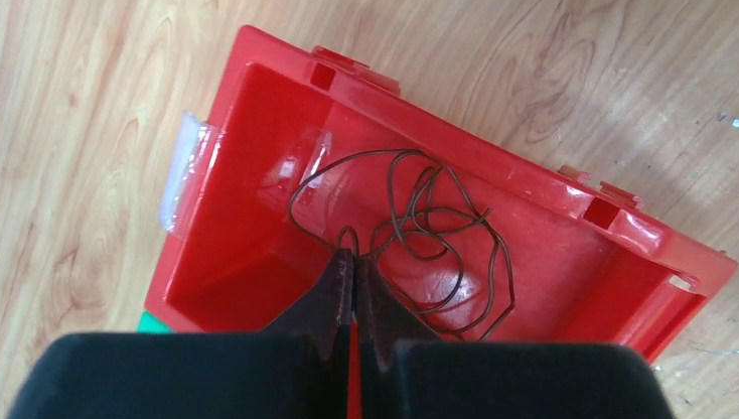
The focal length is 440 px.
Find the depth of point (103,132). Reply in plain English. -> Somewhere near 267 millimeters.
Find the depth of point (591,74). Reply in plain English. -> Somewhere near 178 millimeters.
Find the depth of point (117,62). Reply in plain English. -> Somewhere near 254 millimeters.
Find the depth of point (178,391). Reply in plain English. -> Somewhere near 32 millimeters.
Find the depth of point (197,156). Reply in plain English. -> Somewhere near 152 millimeters.
